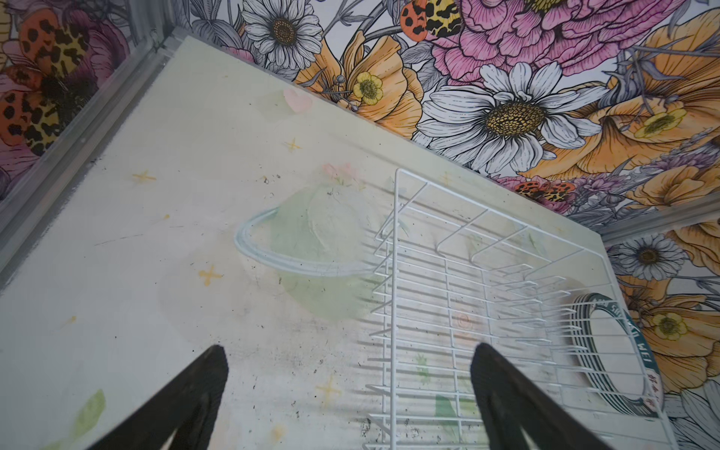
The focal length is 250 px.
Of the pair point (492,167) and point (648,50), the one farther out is point (492,167).
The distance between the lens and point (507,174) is 0.625 meters.
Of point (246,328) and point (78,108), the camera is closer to point (246,328).
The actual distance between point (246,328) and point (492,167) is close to 0.606 meters.
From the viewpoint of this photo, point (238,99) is 0.397 meters away.
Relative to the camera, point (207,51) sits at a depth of 0.407 meters.
